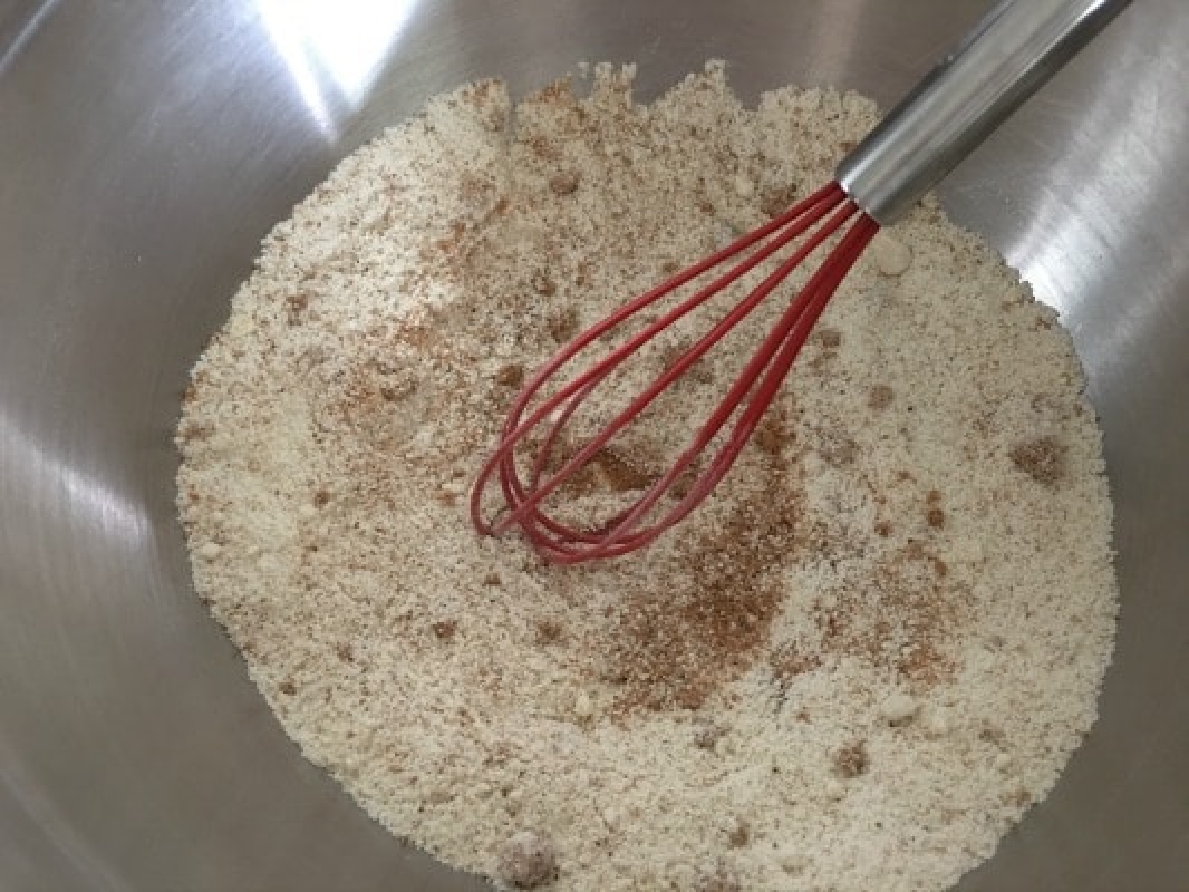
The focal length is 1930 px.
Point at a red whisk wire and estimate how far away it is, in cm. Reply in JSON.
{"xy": [735, 398], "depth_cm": 43.1}
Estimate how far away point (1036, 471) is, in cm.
48.2
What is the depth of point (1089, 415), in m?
0.493
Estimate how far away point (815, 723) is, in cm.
45.5
